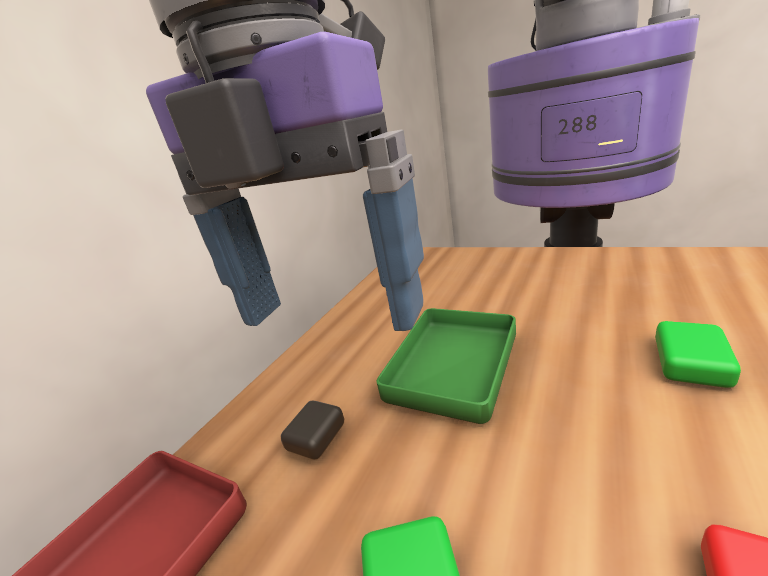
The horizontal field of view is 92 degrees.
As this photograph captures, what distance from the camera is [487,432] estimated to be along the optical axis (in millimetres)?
343

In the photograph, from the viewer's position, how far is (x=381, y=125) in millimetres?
179

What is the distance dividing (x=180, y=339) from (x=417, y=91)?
5.349ft

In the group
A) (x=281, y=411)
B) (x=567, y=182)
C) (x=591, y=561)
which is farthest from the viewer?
(x=567, y=182)

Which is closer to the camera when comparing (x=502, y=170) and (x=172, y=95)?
(x=172, y=95)

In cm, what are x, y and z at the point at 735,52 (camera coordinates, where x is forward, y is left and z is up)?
(147.7, -140.3, 94.0)

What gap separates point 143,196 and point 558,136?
78.8 cm

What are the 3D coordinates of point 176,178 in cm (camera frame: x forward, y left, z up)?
(79.5, 44.6, 23.5)

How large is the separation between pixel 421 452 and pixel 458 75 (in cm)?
216.4

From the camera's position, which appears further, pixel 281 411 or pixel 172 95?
pixel 281 411

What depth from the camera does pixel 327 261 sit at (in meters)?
1.277

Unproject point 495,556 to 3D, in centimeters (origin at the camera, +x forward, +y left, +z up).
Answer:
(25.2, -7.6, -18.3)

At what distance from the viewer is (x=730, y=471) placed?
0.273 m

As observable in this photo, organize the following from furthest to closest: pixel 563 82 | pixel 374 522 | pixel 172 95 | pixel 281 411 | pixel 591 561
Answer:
1. pixel 563 82
2. pixel 281 411
3. pixel 374 522
4. pixel 591 561
5. pixel 172 95

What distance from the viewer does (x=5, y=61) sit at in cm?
55.6

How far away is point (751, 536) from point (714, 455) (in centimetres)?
8.6

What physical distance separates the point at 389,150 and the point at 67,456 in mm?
825

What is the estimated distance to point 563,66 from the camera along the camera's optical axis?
0.585 m

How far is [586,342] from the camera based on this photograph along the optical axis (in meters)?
0.430

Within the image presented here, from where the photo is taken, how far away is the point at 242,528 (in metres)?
0.303

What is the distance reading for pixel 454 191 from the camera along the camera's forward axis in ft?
7.645

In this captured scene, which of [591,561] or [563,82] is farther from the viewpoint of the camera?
[563,82]

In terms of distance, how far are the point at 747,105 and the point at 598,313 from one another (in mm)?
1799
